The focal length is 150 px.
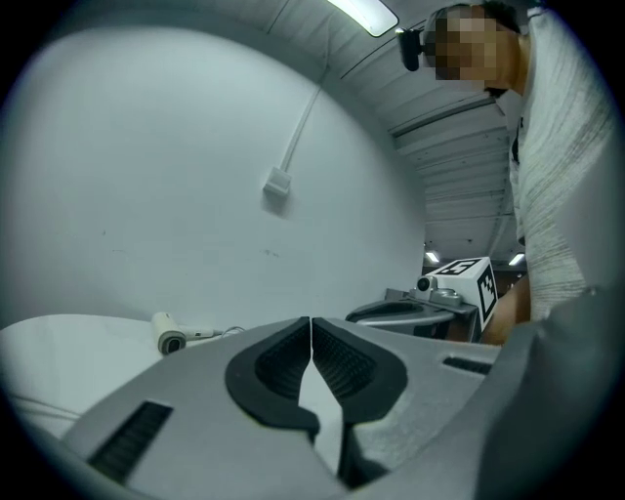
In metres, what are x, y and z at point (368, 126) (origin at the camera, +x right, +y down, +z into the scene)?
(0.470, -1.012, 0.967)

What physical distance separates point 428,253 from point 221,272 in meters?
5.00

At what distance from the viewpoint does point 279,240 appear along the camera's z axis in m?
0.56

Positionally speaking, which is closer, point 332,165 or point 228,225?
point 228,225

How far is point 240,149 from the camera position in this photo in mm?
454

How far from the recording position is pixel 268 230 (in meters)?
0.53

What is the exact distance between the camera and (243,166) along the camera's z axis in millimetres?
465

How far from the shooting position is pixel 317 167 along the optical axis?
0.66 m

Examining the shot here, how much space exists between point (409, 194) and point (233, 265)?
1.76 m

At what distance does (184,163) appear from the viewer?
34.7 centimetres

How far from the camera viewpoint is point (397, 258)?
3.856 ft

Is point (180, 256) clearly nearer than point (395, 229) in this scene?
Yes

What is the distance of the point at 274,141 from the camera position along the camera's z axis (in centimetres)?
52.9

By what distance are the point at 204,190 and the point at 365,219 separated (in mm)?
836

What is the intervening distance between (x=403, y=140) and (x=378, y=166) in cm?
68.9

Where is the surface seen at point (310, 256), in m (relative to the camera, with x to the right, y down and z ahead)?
(-0.008, 0.034, 0.638)

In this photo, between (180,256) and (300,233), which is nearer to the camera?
(180,256)

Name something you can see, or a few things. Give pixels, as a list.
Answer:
- hair dryer [170, 337]
